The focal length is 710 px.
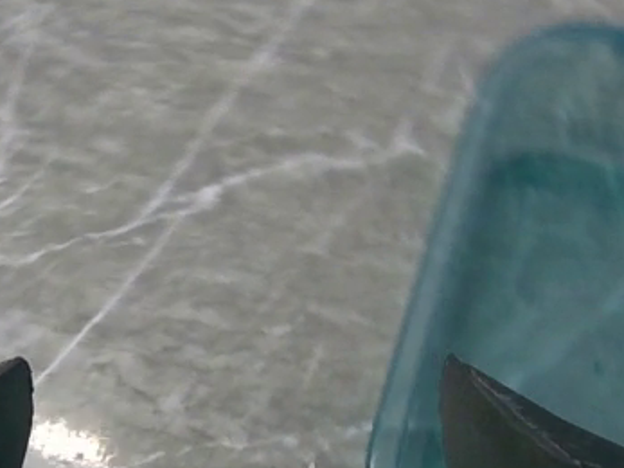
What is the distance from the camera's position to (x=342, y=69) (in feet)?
1.714

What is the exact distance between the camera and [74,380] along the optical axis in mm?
397

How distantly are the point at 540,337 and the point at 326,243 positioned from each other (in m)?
0.143

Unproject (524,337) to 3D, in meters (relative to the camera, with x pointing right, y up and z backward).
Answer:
(0.129, -0.064, -0.440)

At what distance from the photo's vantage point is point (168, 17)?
1.738 feet

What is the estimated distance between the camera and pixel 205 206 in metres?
0.459

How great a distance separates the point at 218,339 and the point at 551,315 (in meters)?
0.207

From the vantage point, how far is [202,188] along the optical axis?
0.465m

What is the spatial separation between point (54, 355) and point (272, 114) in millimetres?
219

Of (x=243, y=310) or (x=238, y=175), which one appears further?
(x=238, y=175)

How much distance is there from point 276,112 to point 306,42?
0.067 metres

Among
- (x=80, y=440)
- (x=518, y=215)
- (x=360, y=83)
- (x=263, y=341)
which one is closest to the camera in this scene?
(x=80, y=440)

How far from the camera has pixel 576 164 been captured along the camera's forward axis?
50.4cm

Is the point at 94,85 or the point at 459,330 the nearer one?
the point at 459,330

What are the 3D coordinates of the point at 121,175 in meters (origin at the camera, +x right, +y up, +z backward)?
(-0.126, 0.038, -0.463)

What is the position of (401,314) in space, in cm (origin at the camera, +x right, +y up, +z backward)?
(5.5, -5.0, -43.8)

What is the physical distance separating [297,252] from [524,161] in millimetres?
173

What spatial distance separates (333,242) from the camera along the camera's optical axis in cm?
45.7

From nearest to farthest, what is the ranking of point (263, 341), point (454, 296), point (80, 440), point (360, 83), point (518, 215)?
1. point (80, 440)
2. point (263, 341)
3. point (454, 296)
4. point (518, 215)
5. point (360, 83)

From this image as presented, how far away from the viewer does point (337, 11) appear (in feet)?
1.796

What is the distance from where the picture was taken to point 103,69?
50.2cm

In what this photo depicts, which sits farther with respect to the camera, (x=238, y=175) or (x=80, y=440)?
(x=238, y=175)

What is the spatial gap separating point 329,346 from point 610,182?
9.06 inches
